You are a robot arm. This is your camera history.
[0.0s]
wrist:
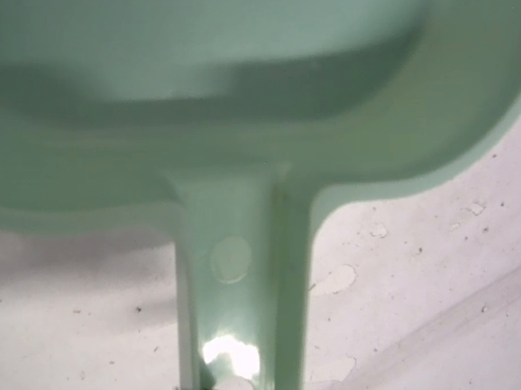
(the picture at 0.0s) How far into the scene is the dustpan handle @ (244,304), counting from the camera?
3.4 in

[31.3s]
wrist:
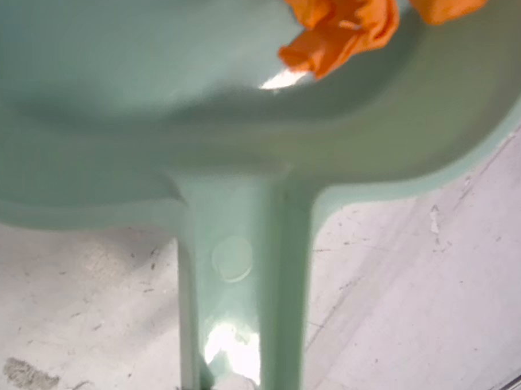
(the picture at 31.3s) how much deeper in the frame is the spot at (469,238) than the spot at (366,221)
1.0 in

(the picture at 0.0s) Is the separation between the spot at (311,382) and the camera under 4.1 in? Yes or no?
no

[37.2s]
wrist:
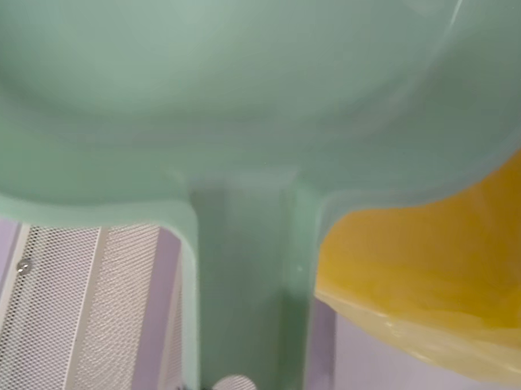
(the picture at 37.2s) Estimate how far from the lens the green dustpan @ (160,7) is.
3.4 in

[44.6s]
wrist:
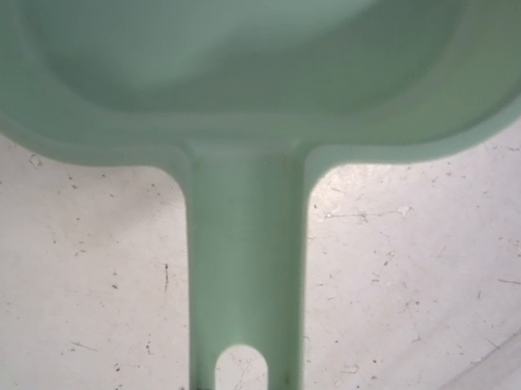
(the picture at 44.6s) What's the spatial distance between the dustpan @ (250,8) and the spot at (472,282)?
5.4 in

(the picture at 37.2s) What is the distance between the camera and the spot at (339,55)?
4.5 in

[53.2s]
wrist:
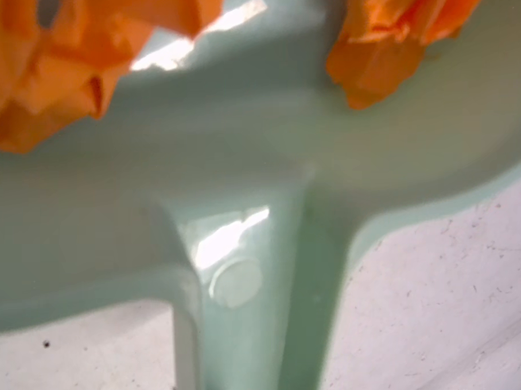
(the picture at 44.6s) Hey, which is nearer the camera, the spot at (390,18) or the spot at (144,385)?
the spot at (390,18)

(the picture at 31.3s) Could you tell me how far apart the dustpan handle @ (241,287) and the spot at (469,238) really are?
4.5 in

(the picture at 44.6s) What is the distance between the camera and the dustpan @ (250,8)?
4.7 in

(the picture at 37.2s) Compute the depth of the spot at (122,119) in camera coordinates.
3.5 in

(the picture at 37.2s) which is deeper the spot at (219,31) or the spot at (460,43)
the spot at (460,43)

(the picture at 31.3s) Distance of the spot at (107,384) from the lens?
4.9 in

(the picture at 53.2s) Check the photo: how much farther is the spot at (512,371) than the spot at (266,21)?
8.1 in

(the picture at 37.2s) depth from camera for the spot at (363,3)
4.4 in

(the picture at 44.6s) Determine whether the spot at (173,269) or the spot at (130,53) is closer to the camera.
the spot at (130,53)

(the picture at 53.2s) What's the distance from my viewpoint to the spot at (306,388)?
3.2 in

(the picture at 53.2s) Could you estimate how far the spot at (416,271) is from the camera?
6.1 in

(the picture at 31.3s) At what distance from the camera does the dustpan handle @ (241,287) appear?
3.4 in

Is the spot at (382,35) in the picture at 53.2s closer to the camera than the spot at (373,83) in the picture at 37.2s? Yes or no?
yes

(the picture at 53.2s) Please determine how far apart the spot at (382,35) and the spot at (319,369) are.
2.3 in

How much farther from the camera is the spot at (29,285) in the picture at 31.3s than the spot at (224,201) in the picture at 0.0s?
0.8 in

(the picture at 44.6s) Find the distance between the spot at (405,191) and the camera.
6.1 in

